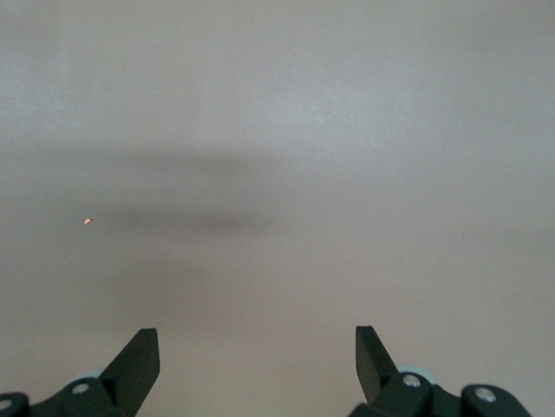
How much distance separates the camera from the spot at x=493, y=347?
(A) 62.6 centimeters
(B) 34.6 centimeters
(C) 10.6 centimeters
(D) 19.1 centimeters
A
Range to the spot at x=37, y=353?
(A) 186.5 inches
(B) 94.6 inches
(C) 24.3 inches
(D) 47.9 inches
C
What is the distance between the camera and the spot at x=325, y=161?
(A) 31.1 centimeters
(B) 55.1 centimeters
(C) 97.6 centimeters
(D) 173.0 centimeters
B
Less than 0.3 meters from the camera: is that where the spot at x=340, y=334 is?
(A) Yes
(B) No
B
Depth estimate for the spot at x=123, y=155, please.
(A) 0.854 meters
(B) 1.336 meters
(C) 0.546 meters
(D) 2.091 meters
C
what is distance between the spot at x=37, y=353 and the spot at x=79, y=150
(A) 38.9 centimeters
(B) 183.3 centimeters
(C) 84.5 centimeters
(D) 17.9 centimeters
A
